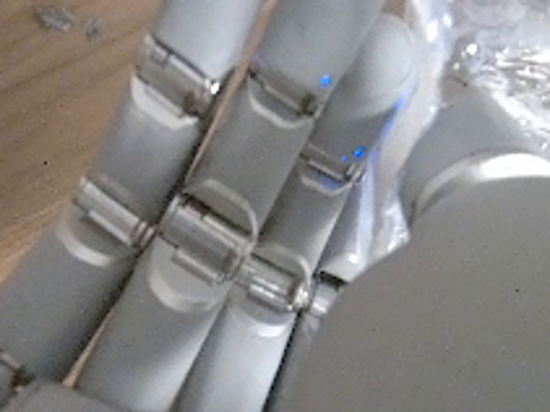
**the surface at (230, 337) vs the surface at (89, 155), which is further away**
the surface at (89, 155)

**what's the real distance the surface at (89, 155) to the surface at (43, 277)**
0.194 m

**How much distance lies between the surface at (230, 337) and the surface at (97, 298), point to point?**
0.025 m

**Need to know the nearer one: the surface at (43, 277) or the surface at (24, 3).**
the surface at (43, 277)

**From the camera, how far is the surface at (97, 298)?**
0.094 m

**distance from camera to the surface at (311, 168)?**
0.110 m

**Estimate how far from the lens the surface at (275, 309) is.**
0.108 m

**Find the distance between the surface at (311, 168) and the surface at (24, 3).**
0.171 m

